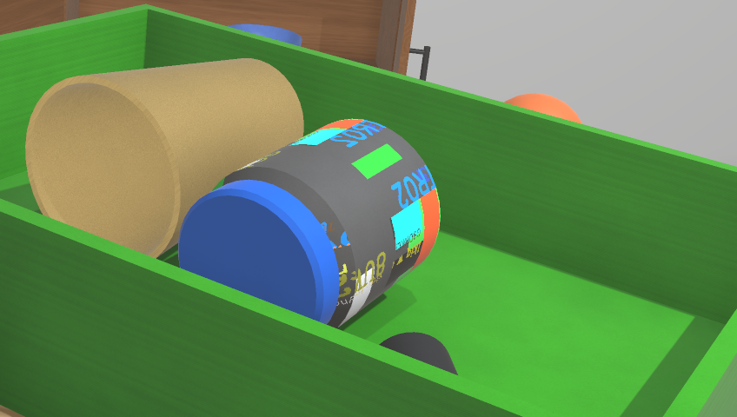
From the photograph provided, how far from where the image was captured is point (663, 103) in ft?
11.072

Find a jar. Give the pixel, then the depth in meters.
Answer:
[317,221], 0.445 meters

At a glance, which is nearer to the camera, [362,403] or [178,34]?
[362,403]

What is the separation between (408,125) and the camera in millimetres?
603

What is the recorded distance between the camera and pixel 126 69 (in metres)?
0.664

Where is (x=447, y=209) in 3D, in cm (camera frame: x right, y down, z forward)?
(4.0, 0.1, 60.6)

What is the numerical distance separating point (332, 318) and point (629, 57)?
2.976 m

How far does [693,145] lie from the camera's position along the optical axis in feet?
11.275

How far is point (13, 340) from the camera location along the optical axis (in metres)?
0.412

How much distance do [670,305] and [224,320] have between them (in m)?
0.272

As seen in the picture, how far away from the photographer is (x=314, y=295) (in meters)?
0.441

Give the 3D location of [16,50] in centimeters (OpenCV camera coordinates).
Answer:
(-17.2, -7.7, 58.6)

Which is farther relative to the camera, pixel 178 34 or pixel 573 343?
pixel 178 34

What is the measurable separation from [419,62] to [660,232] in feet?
8.943

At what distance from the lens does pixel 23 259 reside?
15.64 inches

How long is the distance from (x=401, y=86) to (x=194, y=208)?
174 mm

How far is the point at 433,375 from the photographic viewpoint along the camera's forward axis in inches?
13.06

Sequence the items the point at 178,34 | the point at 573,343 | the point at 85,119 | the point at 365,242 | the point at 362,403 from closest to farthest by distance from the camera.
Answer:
1. the point at 362,403
2. the point at 365,242
3. the point at 573,343
4. the point at 85,119
5. the point at 178,34
